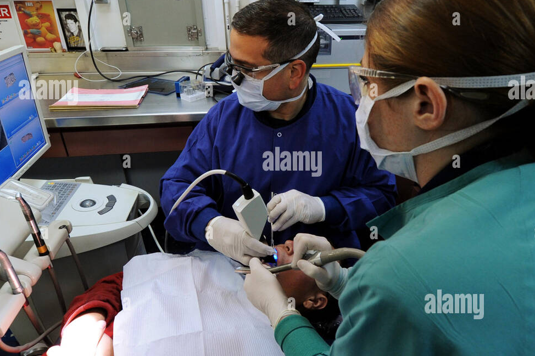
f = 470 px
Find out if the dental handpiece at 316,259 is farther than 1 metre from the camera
no
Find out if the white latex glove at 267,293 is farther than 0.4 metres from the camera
yes
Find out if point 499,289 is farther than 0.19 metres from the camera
yes
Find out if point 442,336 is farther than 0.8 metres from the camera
no
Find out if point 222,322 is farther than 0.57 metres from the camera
yes
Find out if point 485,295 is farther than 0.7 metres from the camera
no
